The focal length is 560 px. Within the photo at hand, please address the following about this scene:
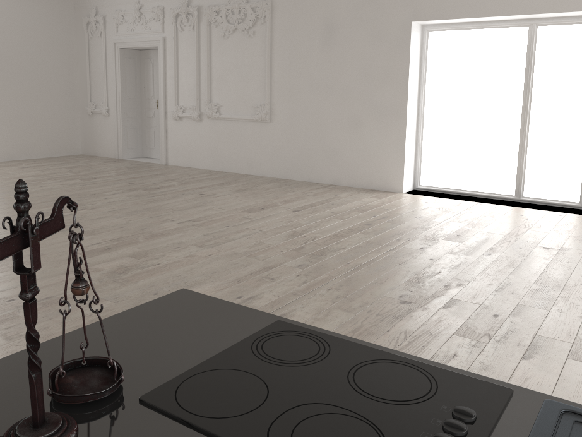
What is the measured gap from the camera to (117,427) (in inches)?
42.8

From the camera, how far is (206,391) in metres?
1.21

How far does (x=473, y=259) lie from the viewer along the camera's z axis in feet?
17.5

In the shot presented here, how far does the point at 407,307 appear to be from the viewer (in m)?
4.11

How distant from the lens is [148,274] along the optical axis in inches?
185

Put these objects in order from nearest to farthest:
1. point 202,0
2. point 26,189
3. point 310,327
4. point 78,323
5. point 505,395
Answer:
point 26,189, point 505,395, point 310,327, point 78,323, point 202,0

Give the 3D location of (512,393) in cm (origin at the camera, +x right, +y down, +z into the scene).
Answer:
(47, 37, 123)

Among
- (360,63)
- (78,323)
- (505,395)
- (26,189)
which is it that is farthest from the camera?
(360,63)

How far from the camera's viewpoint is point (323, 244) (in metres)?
5.71

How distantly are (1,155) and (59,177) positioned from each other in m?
2.88

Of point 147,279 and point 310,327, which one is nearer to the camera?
point 310,327

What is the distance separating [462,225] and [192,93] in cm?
628

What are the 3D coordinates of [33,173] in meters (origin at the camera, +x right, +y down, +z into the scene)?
(-4.68, -0.82, 10.04)

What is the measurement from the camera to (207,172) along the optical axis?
10593 millimetres

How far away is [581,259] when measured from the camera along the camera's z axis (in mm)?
5397

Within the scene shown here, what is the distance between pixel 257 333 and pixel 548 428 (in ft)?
2.31

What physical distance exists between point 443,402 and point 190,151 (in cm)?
1035

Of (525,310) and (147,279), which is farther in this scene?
(147,279)

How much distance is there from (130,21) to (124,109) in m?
1.90

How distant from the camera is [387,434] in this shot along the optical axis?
108cm

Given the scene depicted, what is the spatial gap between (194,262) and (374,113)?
15.7 ft

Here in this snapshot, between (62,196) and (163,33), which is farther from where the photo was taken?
(163,33)

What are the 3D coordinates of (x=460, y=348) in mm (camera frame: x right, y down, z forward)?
(1032, 787, 3479)
